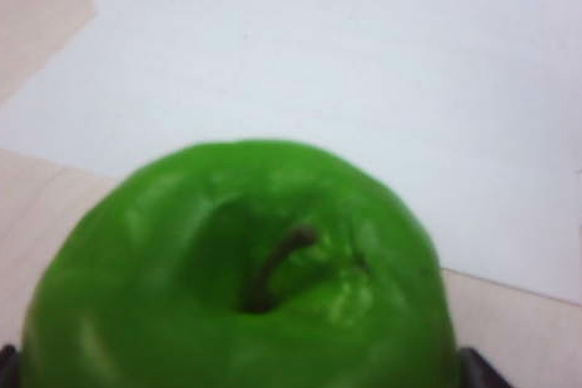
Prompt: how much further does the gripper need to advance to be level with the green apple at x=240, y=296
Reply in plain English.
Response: 0.5 cm in the pointing direction.

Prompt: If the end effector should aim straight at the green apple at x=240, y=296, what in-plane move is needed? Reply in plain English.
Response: Move 0.0 cm to the right and 0.8 cm up.

